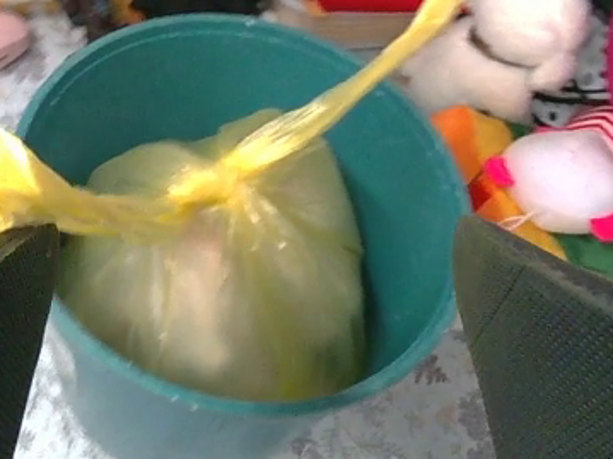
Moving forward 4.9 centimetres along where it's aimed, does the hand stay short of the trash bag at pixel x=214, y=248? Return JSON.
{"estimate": true}
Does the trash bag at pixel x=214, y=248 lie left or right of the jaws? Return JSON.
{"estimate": "left"}
